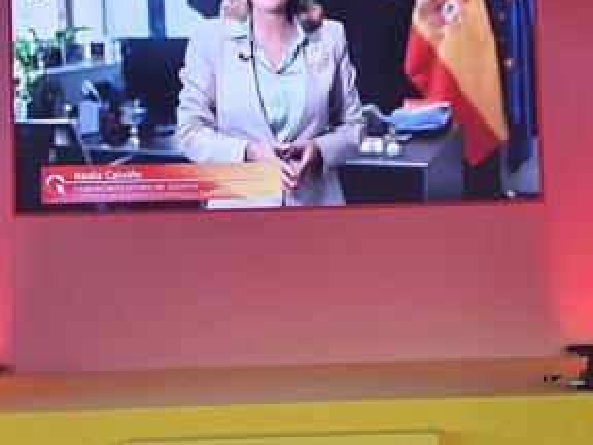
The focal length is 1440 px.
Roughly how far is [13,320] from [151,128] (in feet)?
4.66

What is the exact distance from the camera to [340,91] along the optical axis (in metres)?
8.61

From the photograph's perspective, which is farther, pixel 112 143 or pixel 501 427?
pixel 112 143

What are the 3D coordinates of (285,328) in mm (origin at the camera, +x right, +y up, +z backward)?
(-68, -639, -8742)

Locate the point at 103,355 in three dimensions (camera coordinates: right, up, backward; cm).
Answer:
(-116, -80, -871)

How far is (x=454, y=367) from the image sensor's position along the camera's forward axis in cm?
819

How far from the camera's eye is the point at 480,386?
23.3 ft

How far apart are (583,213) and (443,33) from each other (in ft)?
4.55

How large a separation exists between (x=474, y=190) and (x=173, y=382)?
7.27 feet

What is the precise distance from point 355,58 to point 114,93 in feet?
4.79

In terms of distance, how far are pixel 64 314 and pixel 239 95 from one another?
1684 mm

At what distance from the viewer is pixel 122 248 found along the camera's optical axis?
872 cm

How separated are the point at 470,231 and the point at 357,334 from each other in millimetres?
926

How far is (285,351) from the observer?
8748 millimetres

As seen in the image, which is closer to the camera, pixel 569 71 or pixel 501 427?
pixel 501 427

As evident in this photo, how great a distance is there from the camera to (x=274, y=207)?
868cm

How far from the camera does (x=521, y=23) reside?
8682 millimetres

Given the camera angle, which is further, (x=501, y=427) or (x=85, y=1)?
(x=85, y=1)

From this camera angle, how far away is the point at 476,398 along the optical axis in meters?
6.55

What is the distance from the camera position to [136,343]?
8.72 meters

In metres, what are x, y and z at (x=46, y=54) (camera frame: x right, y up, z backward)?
(-1.50, 1.01, -8.63)
